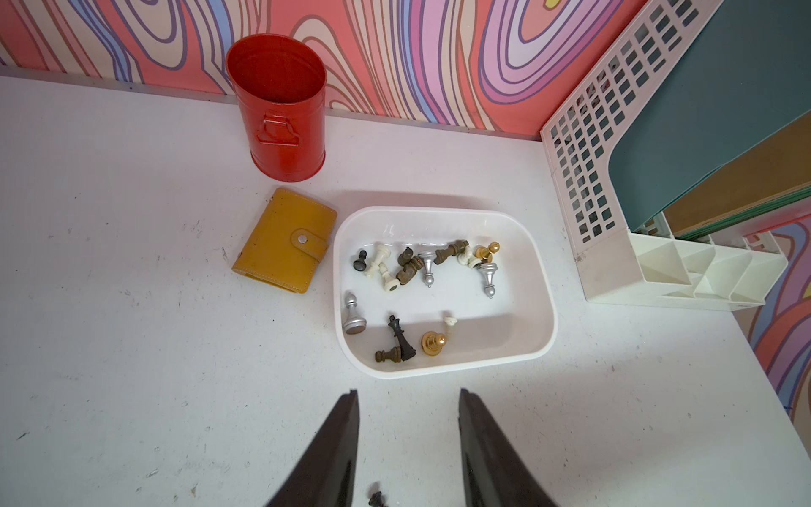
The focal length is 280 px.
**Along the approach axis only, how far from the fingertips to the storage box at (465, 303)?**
9.2 inches.

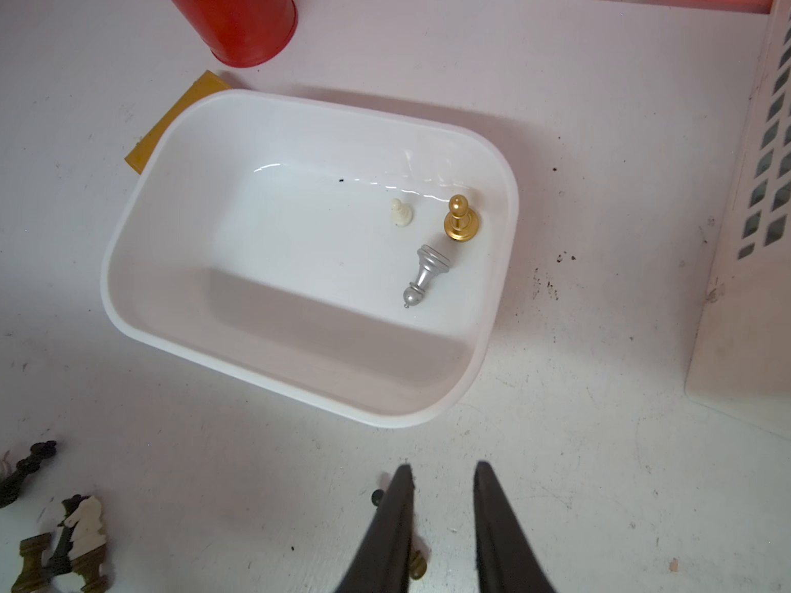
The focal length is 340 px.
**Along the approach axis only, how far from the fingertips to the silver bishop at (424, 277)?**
6.5 inches.

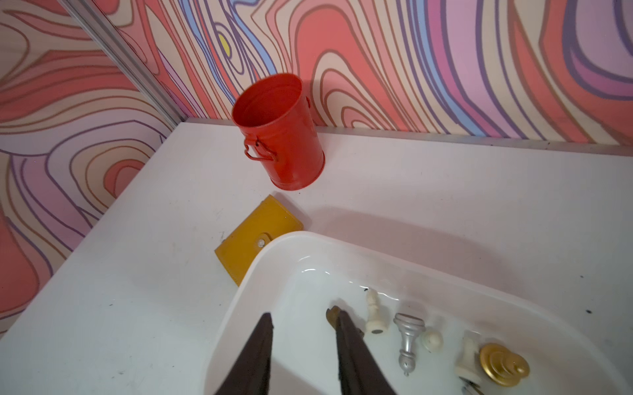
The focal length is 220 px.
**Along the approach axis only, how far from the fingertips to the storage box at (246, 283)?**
3.9 inches.

